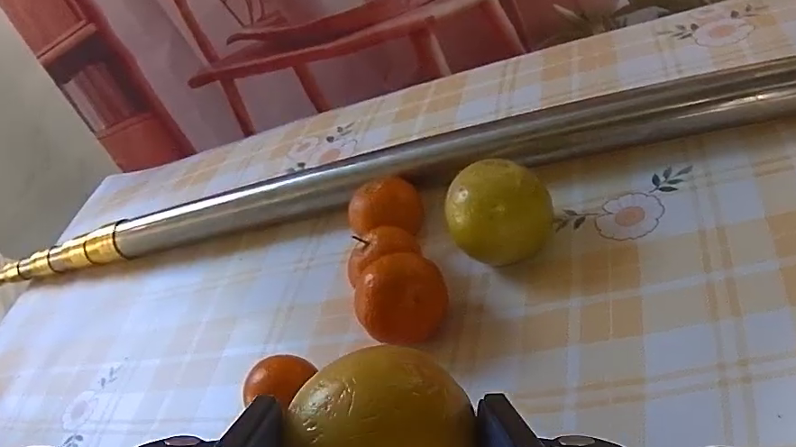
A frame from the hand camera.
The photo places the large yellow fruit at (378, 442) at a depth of 128 millimetres.
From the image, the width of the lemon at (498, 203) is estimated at 46 millimetres.
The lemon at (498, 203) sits 280 millimetres from the camera.
